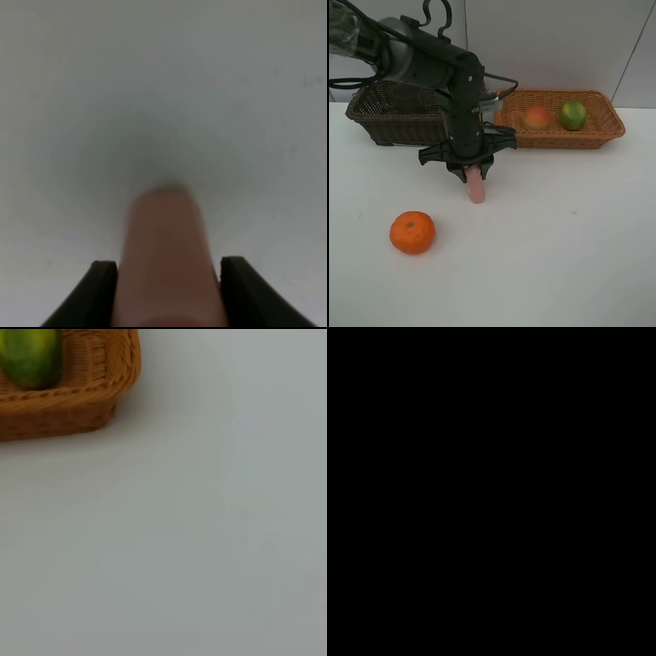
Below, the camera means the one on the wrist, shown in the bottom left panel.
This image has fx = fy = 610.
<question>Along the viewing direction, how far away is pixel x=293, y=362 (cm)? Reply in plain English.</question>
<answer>Pixel x=293, y=362 sits 60.0 cm from the camera.</answer>
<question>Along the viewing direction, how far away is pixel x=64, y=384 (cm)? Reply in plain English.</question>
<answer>Pixel x=64, y=384 sits 58.2 cm from the camera.</answer>
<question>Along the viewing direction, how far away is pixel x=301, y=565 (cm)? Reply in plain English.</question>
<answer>Pixel x=301, y=565 sits 44.0 cm from the camera.</answer>
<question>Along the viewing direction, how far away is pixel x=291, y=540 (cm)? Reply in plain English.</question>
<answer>Pixel x=291, y=540 sits 45.5 cm from the camera.</answer>
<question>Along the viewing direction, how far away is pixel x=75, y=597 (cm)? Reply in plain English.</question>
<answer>Pixel x=75, y=597 sits 43.4 cm from the camera.</answer>
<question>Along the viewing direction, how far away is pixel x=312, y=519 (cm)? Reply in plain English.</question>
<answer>Pixel x=312, y=519 sits 46.8 cm from the camera.</answer>
